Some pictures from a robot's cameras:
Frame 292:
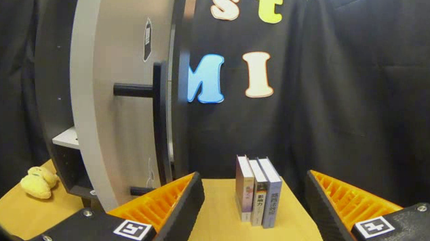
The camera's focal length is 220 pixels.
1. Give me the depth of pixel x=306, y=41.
3.8 feet.
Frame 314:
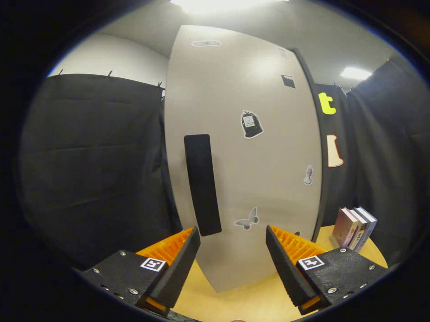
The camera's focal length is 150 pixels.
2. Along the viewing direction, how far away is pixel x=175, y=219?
3.6 feet.
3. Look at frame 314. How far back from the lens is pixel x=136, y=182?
3.1 feet.
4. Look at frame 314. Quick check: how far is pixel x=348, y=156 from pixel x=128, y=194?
5.5 feet.
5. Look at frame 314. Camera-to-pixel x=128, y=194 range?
2.8 feet.
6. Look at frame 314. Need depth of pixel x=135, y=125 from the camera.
3.1 feet.
